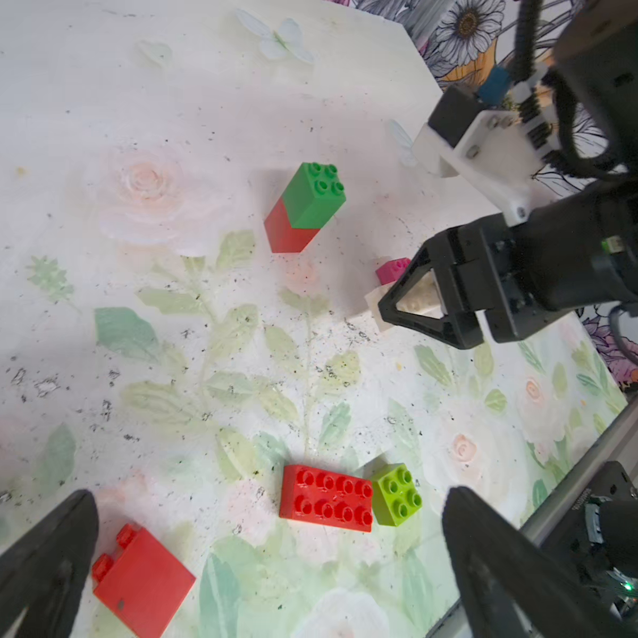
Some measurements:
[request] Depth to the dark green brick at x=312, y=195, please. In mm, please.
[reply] Roughly 274 mm from the viewpoint.
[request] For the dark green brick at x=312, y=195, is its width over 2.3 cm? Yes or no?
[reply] Yes
